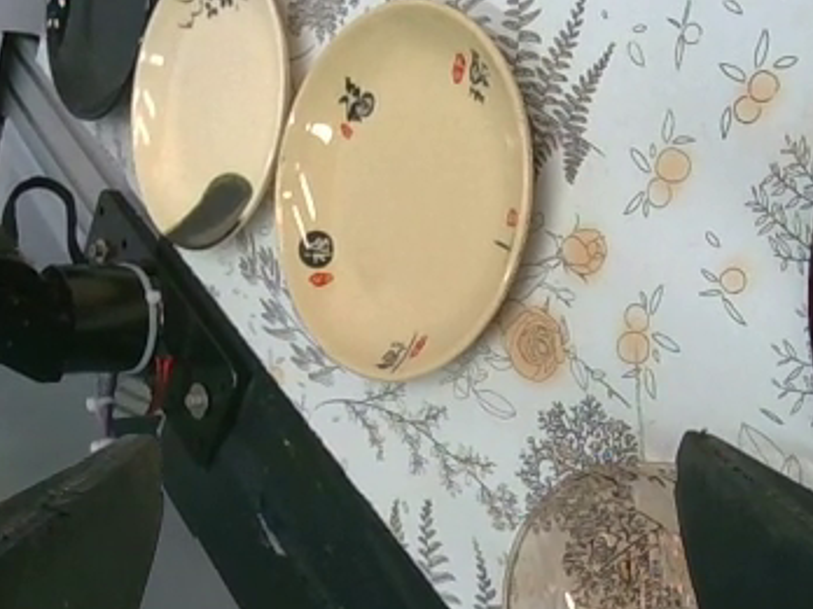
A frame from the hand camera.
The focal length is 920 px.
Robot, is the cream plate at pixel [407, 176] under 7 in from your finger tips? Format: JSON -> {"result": false}
